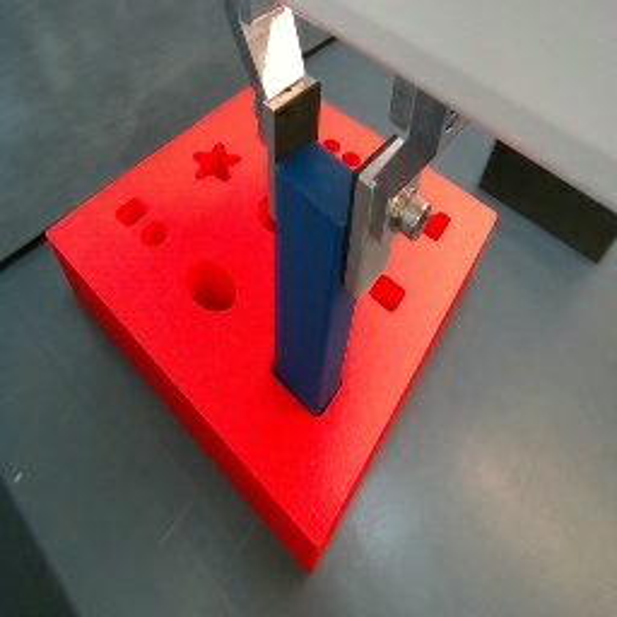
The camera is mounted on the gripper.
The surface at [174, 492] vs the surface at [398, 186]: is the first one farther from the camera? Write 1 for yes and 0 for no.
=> 1
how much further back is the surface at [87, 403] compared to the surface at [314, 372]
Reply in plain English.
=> Along the optical axis, the surface at [87, 403] is offset behind the surface at [314, 372] by 69 millimeters.
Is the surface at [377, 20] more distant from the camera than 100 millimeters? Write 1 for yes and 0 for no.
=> 0
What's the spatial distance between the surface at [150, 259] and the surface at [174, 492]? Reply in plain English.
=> The distance separating the surface at [150, 259] and the surface at [174, 492] is roughly 109 millimeters.
